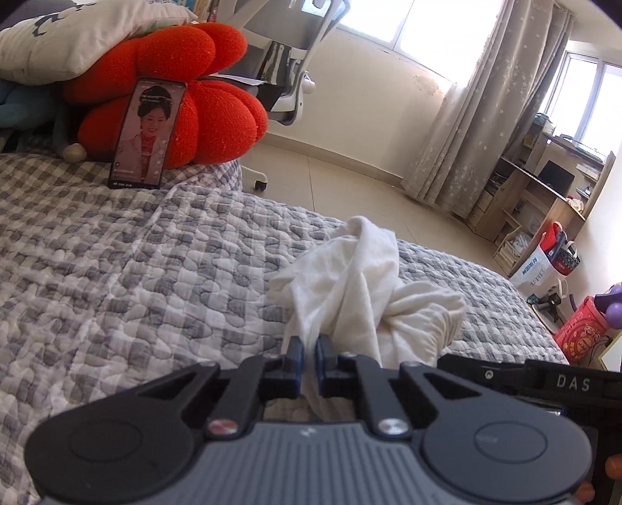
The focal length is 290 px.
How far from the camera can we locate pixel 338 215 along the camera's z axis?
4.857 ft

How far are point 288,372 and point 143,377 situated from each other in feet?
0.38

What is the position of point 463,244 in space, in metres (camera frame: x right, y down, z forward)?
(1.126, -0.211, 1.876)

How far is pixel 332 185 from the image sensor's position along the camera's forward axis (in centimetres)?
180.6

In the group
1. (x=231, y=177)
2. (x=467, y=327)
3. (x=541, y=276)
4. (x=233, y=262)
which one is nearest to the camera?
(x=233, y=262)

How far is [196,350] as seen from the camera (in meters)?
0.19

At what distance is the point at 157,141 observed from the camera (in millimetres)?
322

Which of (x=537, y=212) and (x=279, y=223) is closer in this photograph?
(x=279, y=223)

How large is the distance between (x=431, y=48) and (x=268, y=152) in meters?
1.58

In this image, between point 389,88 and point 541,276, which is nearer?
point 541,276

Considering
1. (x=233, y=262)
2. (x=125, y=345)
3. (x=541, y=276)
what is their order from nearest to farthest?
(x=125, y=345) < (x=233, y=262) < (x=541, y=276)

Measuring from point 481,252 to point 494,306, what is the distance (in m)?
1.84

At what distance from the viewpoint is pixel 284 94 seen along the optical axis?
98.5 cm

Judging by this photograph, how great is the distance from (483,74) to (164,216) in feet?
7.71

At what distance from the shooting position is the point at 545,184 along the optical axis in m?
1.52

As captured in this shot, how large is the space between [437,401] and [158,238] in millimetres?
276

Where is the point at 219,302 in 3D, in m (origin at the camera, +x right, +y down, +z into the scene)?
(-0.073, 0.024, 0.232)

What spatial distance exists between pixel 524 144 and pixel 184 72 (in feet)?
9.43

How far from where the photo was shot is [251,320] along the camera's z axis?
23.0cm

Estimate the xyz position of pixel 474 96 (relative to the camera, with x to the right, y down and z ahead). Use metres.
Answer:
(1.240, -1.319, 1.599)

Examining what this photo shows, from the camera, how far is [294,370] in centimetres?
9.8

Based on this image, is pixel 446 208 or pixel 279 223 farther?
pixel 446 208

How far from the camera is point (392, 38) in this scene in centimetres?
159.3
